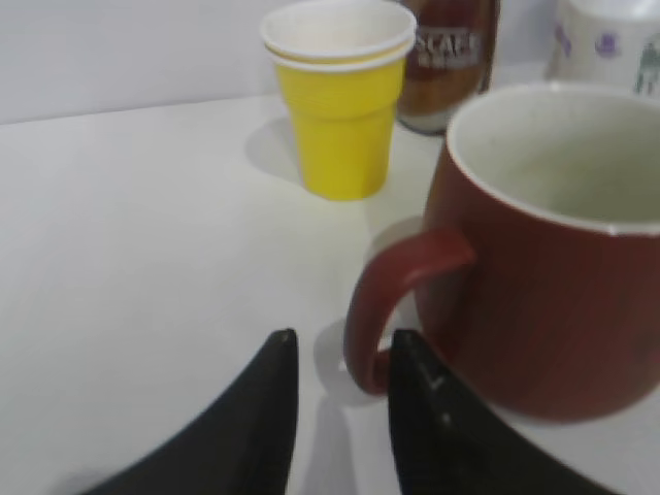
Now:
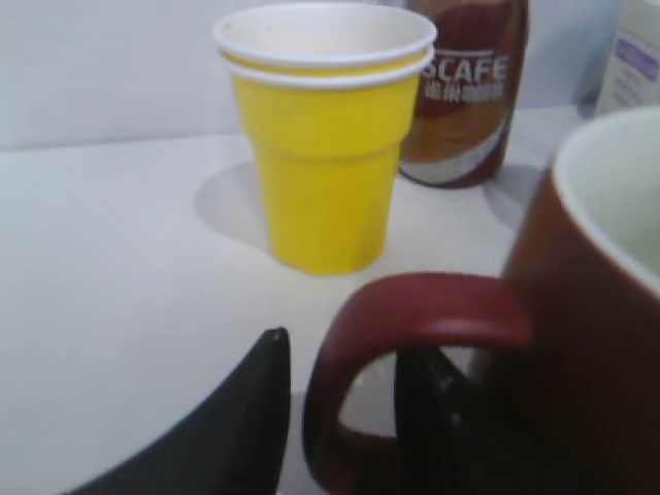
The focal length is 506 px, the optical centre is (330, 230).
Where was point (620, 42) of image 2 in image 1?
[558, 28]
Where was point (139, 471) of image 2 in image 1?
on the gripper
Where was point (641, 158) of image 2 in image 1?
[521, 118]
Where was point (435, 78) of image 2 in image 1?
[425, 51]
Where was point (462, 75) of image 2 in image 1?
[445, 48]
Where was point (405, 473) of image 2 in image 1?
on the gripper
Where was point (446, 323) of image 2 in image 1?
moved
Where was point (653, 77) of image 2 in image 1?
[568, 55]
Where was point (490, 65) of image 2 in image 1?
[466, 40]
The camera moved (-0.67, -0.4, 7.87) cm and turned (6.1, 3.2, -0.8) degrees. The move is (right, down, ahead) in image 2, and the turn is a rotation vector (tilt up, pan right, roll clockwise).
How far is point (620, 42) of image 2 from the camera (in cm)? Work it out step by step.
Match in image 1: (558, 28)
Lens distortion: small
With the camera's turn undone = (558, 28) rotated by (-6.1, -3.2, 0.8) degrees = (520, 95)
Disparity in x = 520 - 620 = -100 px
Pixels from centre = 520 - 330 = 190 px
Depth = (focal length * move right - pixels from centre * move ahead) / disparity = (506 * (-0.67) - 190 * 7.87) / (-100) = (-339.02 - 1495.3) / (-100) = -1834.32 / (-100) = 18.3 cm
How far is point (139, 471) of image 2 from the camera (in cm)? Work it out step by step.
Match in image 1: it moves with the camera, so can't triangulate
Estimated depth ≈ 6.5 cm
